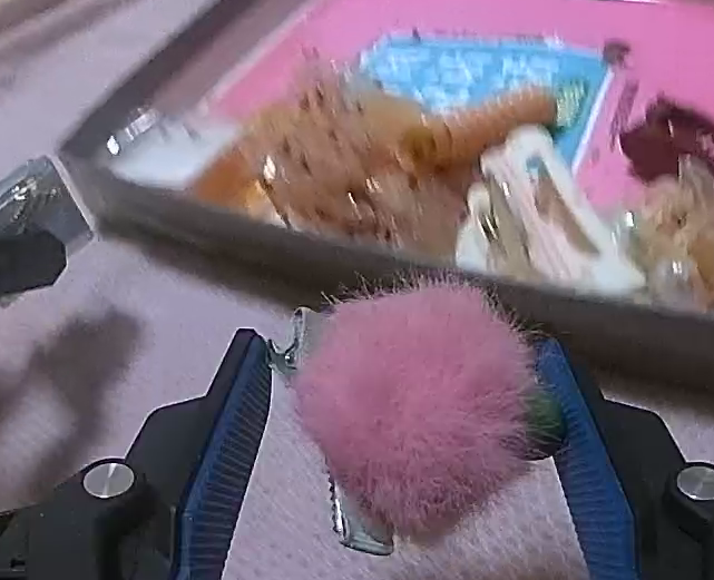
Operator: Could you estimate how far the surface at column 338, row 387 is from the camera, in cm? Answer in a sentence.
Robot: The z-distance from the camera to the surface at column 338, row 387 is 10.6 centimetres.
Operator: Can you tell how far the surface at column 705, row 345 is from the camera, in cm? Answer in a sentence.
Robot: The distance from the camera to the surface at column 705, row 345 is 16.2 centimetres.
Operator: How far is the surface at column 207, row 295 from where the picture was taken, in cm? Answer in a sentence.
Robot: Seen from the camera, the surface at column 207, row 295 lies at a depth of 25.2 centimetres.
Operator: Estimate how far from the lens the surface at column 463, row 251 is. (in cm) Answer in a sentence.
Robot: The photo places the surface at column 463, row 251 at a depth of 21.7 centimetres.
